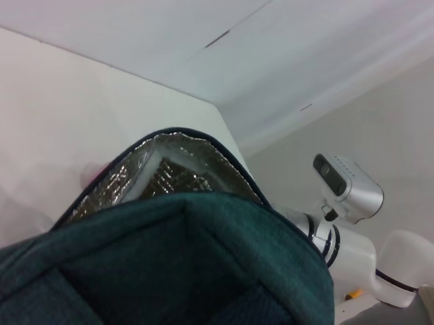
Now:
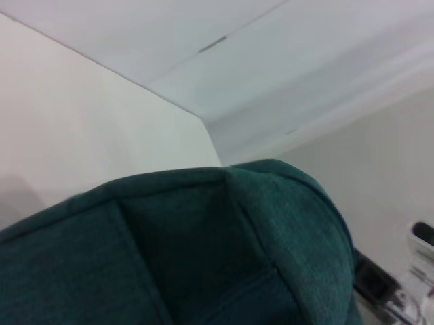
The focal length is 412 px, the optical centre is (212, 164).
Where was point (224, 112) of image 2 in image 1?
[235, 96]
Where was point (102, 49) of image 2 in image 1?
[118, 54]
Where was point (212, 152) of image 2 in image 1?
[227, 134]
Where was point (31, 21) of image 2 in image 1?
[56, 38]
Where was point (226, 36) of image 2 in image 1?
[228, 31]
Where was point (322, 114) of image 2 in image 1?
[333, 88]
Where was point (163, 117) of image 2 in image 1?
[177, 107]
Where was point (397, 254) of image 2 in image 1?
[417, 219]
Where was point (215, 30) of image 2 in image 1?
[217, 26]
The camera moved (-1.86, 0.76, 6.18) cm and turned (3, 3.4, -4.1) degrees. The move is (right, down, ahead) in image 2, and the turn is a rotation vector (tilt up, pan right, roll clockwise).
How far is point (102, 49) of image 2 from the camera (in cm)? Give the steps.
Same point in image 1: (118, 54)
Lens distortion: small
Corrected for the turn = (118, 54) rotated by (-3, -3.4, 4.1) degrees = (101, 68)
Disparity in y = 68 - 49 = 19 px
Pixels from centre = 68 - 164 = -96 px
Depth = (focal length * move down - pixels from centre * move ahead) / disparity = (412 * 0.76 - (-96) * 6.18) / 19 = (313.12 - (-593.28)) / 19 = 906.4 / 19 = 47.7 cm
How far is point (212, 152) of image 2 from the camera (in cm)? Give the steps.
Same point in image 1: (227, 134)
Lens distortion: small
Corrected for the turn = (227, 134) rotated by (-3, -3.4, 4.1) degrees = (204, 156)
Disparity in x = 204 - 212 = -8 px, too small to triangulate
Estimated depth: about 81.9 cm
